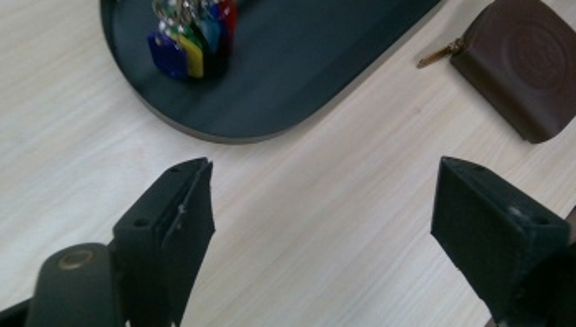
Locate the tray and estimate the distance from the camera (cm). (x=311, y=42), 25.2 cm
If you measured straight from the point at (x=342, y=71) to the pouch at (x=530, y=60) with a ruler, what would you get in cm? Just the number. 14.5
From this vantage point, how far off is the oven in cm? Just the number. not found
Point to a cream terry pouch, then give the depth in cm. no cream terry pouch in this image
Give the depth of the keys relative to the camera. In cm, please. Just the number. 18.8
Measure how far the point at (x=192, y=99) and the point at (x=426, y=220) are from each other. In cm, please. Just the number. 18.4
The point at (x=398, y=90): how much farther than the point at (x=195, y=99) in cm? Just the number. 3.8
